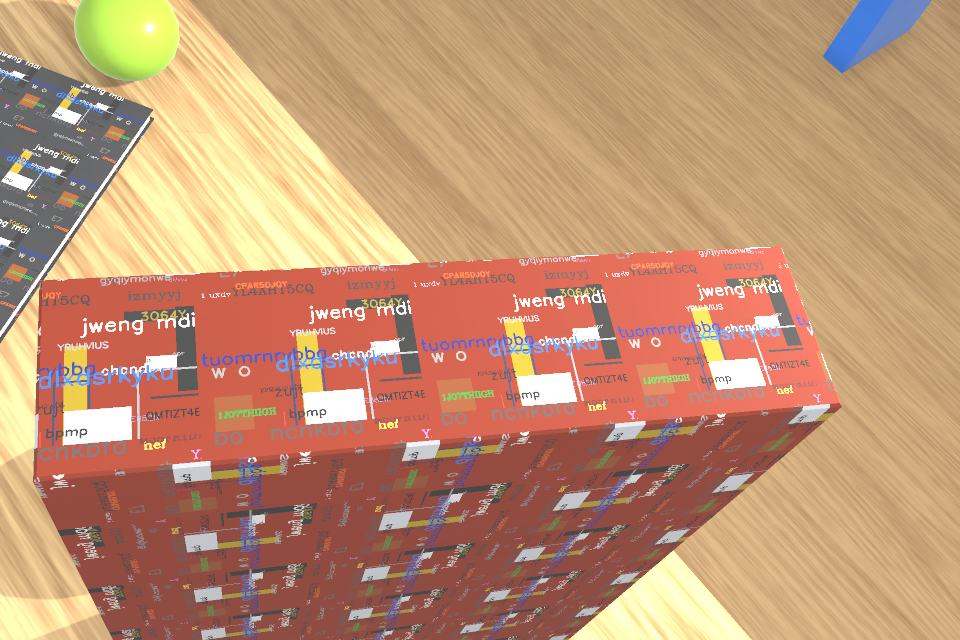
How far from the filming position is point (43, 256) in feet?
1.79

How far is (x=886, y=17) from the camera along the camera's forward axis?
6.798 ft

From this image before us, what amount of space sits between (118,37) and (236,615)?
38.1cm

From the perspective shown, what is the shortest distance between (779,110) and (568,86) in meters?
0.45

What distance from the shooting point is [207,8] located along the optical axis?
192.6 cm

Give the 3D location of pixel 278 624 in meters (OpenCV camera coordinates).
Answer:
(-0.072, 0.109, 0.363)

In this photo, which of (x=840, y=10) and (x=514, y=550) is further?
(x=840, y=10)

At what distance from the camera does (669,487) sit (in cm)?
30.1

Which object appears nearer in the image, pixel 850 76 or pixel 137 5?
pixel 137 5

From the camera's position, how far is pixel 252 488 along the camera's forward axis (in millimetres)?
241

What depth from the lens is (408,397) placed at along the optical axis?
0.24m

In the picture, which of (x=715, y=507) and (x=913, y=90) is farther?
(x=913, y=90)

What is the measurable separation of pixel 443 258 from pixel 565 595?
4.462 ft

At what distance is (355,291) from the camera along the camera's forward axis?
0.831 ft

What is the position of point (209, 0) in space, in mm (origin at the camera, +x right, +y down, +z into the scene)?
(-520, -614, 1938)

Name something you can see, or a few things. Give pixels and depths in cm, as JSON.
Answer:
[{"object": "box", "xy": [409, 437], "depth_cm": 23.6}]

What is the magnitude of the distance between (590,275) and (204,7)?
1842mm

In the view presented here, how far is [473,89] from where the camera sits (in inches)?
76.98
